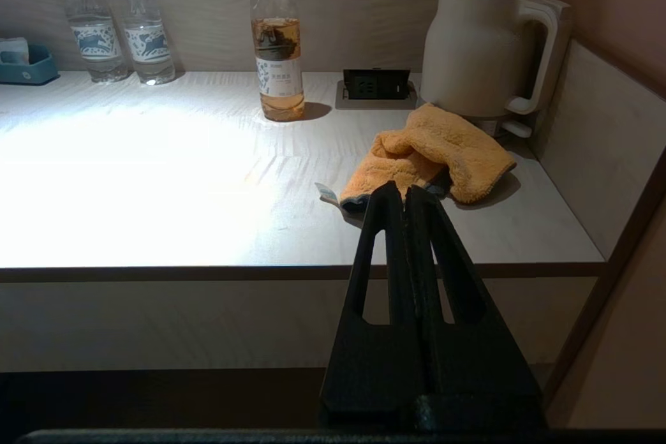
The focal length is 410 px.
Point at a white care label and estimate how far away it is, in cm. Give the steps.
Location: (144, 37)
Opposite edges: (129, 47), (166, 41)
Size in the image = √((166 - 129)² + (47 - 41)²) = 37 px
Real size ≈ 5.8 cm
Distance from the camera = focal length × real size / size in the image = 410 × 5.8 / 37 = 64.3 cm
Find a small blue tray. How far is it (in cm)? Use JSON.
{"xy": [33, 74], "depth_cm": 68.3}
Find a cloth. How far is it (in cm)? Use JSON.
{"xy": [439, 143], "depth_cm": 44.3}
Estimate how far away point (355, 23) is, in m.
0.719
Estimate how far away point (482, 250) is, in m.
0.391
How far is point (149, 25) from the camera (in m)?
0.659
